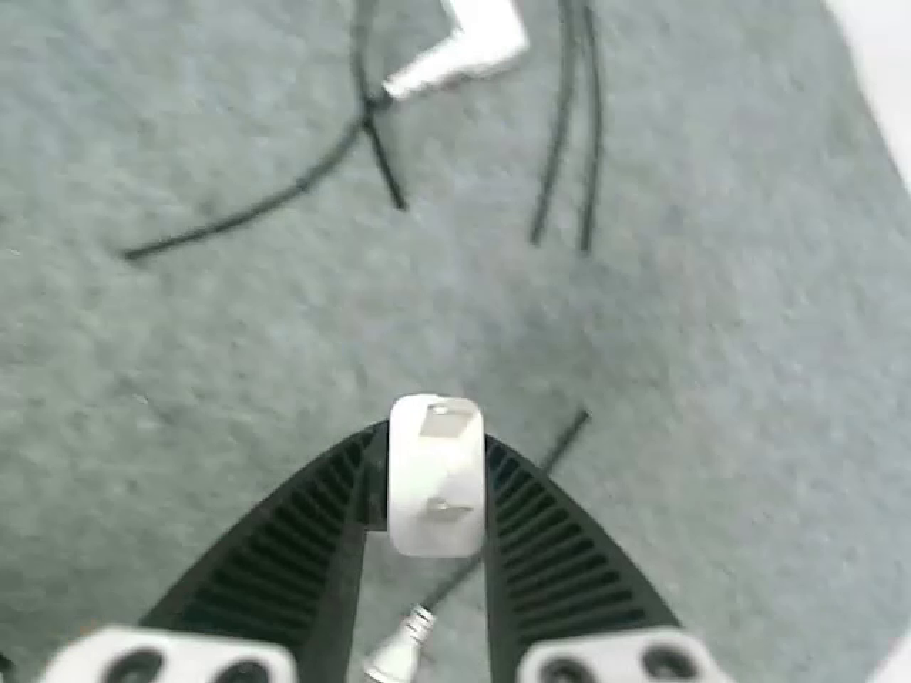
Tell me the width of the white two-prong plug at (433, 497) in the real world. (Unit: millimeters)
Approximately 18 mm
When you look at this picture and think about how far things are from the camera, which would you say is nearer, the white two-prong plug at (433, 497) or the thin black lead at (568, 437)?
The white two-prong plug
